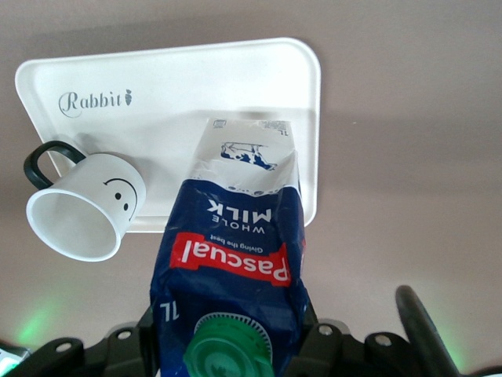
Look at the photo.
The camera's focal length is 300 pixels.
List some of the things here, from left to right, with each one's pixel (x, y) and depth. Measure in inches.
1. white mug: [85, 215], 13.6 in
2. white rectangular tray: [150, 109], 12.5 in

